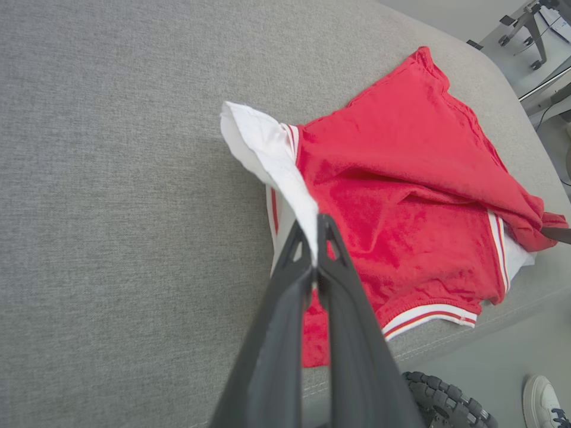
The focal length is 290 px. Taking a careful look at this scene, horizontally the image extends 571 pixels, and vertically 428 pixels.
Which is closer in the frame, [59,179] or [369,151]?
[59,179]

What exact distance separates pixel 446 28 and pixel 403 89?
1.871 feet

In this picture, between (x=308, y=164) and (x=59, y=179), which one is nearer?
(x=59, y=179)

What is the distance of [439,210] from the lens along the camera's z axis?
0.942ft

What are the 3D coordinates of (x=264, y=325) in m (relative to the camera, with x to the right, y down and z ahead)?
(-0.004, 0.024, 0.065)

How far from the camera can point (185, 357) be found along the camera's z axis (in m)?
0.18

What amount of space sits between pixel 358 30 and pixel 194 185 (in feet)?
0.99

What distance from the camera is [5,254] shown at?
15.3 centimetres

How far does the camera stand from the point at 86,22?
0.665 ft

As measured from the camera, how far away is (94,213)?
0.17 metres

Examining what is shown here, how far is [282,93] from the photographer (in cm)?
25.4

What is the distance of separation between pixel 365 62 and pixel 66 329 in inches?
14.13

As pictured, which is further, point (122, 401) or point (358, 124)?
point (358, 124)

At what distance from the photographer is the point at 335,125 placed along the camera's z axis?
256mm

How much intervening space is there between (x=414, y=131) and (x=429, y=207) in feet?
0.30

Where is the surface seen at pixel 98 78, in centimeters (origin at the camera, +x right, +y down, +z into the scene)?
(-12.5, -9.0, 19.4)

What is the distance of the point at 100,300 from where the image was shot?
0.17m
